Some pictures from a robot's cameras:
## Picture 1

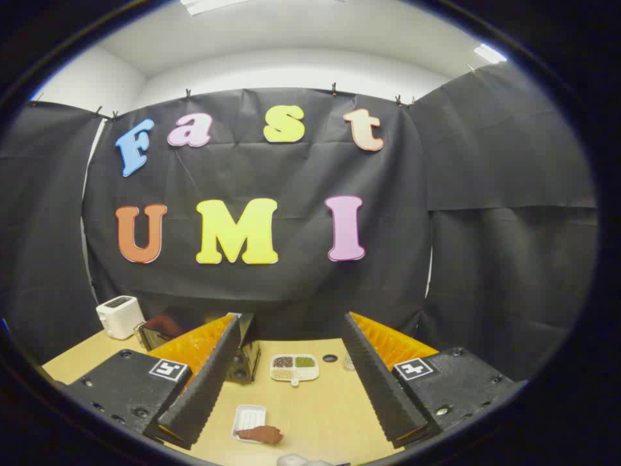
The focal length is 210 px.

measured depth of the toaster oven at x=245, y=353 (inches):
17.7
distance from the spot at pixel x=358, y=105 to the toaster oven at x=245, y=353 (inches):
52.2
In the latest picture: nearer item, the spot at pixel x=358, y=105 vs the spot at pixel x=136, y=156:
spot at pixel x=136, y=156
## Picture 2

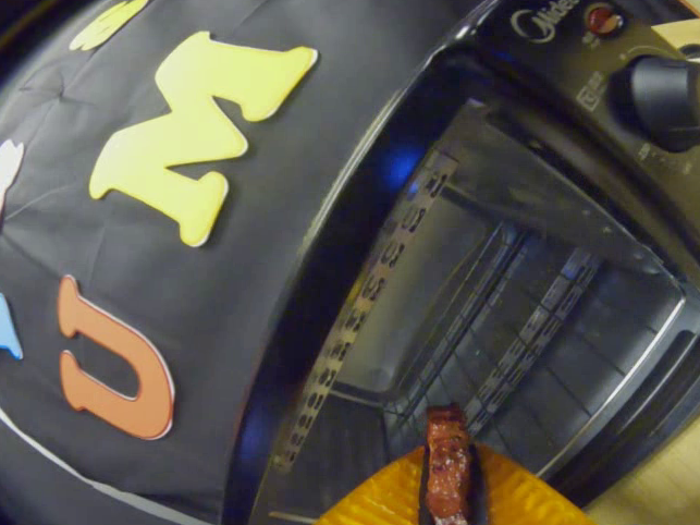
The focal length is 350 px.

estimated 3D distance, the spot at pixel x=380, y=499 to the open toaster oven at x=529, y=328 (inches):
7.0
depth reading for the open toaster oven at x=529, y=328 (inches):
8.4
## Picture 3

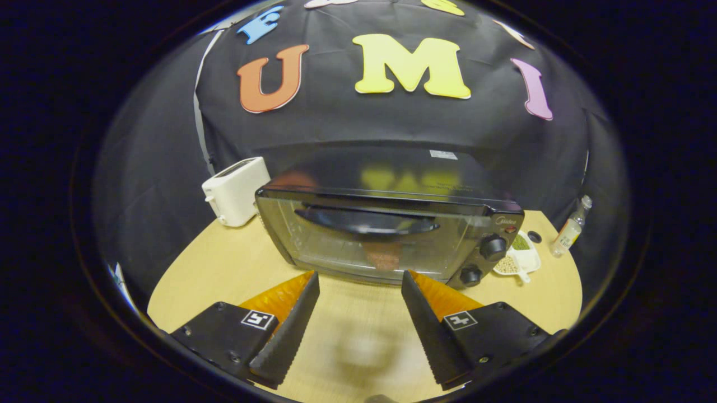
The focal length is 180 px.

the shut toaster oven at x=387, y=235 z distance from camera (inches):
6.8
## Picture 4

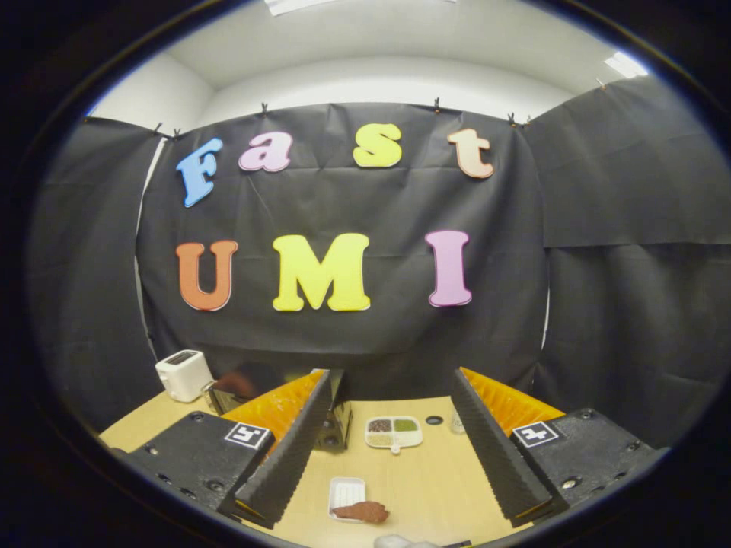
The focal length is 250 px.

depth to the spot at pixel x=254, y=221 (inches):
34.2
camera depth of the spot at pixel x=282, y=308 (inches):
34.0
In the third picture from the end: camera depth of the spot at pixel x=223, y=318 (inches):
19.8
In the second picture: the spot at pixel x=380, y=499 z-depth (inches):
3.4
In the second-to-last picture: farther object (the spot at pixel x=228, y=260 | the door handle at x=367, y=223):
spot at pixel x=228, y=260
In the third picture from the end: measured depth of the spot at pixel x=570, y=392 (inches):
6.0
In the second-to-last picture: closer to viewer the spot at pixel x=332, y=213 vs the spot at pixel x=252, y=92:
spot at pixel x=332, y=213
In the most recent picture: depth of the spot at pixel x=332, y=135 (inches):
33.5
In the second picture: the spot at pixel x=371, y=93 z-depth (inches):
17.8
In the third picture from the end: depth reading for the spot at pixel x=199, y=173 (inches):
19.3
